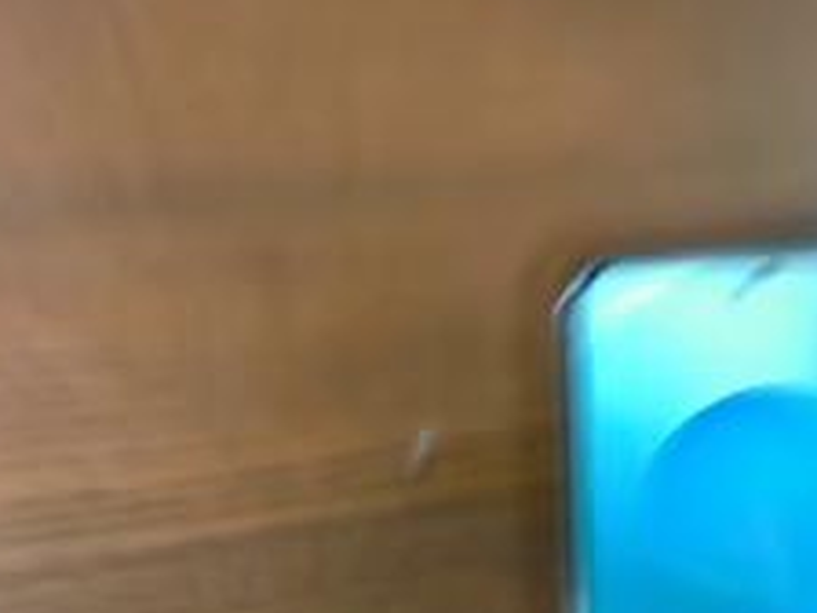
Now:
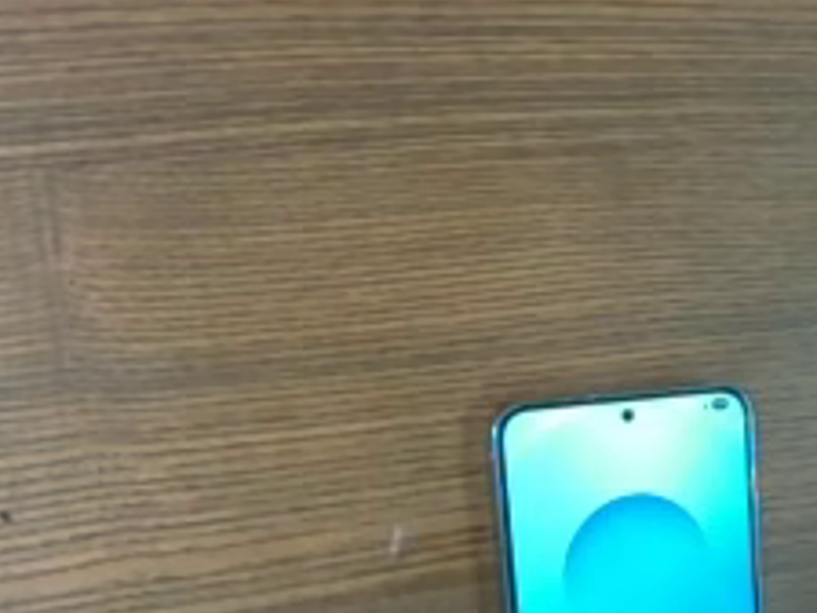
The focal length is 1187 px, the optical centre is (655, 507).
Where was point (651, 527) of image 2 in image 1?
[771, 431]
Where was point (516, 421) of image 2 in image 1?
[605, 280]
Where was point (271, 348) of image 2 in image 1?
[241, 162]
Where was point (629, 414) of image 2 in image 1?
[764, 272]
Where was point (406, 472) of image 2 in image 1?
[434, 351]
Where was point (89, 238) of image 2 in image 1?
out of view
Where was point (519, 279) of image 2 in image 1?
[608, 72]
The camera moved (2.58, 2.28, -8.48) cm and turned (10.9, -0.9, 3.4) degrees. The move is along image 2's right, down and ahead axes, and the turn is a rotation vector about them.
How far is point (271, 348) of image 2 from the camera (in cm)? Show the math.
Same point in image 1: (241, 162)
Lens distortion: small
With the camera's turn undone = (241, 162) rotated by (-10.9, 0.9, -3.4) degrees = (263, 421)
Shift in y = 421 - 348 = 73 px
Pixels from centre = 421 - 507 = -86 px
Depth = (focal length * move down - pixels from centre * move ahead) / shift = (1187 * 2.28 - (-86) * (-8.48)) / 73 = (2706.36 - 729.28) / 73 = 1977.08 / 73 = 27.1 cm
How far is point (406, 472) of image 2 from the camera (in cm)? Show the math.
Same point in image 1: (434, 351)
Lens distortion: small
With the camera's turn undone = (434, 351) rotated by (-10.9, 0.9, -3.4) degrees = (452, 590)
Shift in y = 590 - 472 = 118 px
Pixels from centre = 590 - 507 = 83 px
Depth = (focal length * move down - pixels from centre * move ahead) / shift = (1187 * 2.28 - 83 * (-8.48)) / 118 = (2706.36 - (-703.84)) / 118 = 3410.2 / 118 = 28.9 cm
